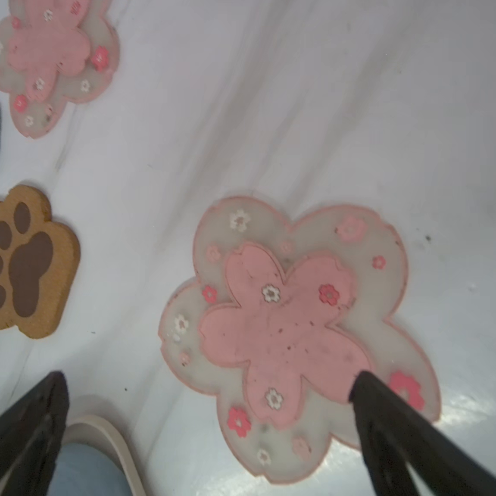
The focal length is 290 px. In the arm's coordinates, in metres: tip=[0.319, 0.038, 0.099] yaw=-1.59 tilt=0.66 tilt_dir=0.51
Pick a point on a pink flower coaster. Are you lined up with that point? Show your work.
Pink flower coaster: pixel (291, 333)
Going straight down, the gripper lands at: (256, 325)
Offset right in the image ≈ 0.020 m
Offset up in the image ≈ -0.003 m
Image right, in the arm's axes = (cos(yaw), sin(yaw)) = (cos(-1.59), sin(-1.59)) = (-0.019, -1.000)
Image up, in the arm's axes = (-sin(yaw), cos(yaw)) = (1.000, -0.019)
Move = offset right × image right + offset up × image up = 0.020 × (-0.019, -1.000) + (-0.003) × (1.000, -0.019) = (-0.003, -0.020) m
Goal = tip + move = (0.319, 0.038) + (-0.003, -0.020) = (0.316, 0.018) m
Length of the move = √((-0.003)² + (-0.020)²) = 0.02022 m
Lined up (within 0.02 m)? 0.02022 ≥ 0.02, so no
